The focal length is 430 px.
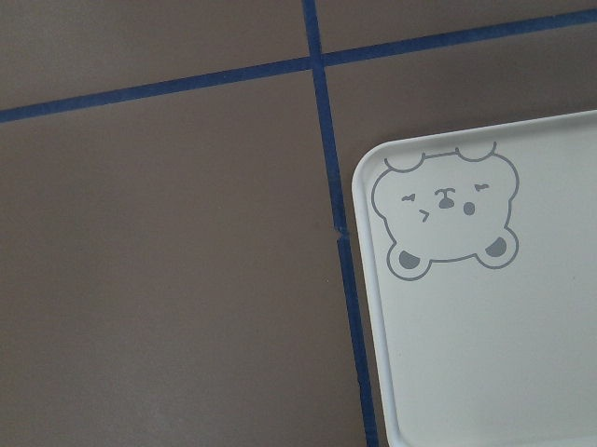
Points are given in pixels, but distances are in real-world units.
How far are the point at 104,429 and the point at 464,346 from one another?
1.019 feet

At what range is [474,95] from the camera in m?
0.33

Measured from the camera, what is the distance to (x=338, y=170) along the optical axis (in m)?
0.34

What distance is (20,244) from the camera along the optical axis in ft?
1.19

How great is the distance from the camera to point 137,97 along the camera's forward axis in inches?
13.73

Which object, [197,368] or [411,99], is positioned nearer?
[411,99]

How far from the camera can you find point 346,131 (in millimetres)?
342

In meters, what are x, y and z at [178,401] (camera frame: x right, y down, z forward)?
(-0.102, 0.149, 0.367)

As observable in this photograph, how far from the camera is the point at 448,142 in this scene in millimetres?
336

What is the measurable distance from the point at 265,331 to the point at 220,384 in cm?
5.9

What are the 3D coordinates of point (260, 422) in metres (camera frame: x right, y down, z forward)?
(-0.032, 0.165, 0.364)

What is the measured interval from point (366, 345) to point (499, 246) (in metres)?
0.13

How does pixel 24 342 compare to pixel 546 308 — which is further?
pixel 24 342

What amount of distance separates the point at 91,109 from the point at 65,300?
0.16m

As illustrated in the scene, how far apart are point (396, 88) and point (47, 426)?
410 mm

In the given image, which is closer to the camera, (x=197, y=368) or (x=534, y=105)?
(x=534, y=105)

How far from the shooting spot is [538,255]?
0.34 m

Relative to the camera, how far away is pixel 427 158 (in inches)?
13.33

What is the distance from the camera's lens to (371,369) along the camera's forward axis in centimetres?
35.5

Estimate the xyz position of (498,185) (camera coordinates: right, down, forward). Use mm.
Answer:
(155, -31, 338)

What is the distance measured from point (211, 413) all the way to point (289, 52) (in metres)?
0.30
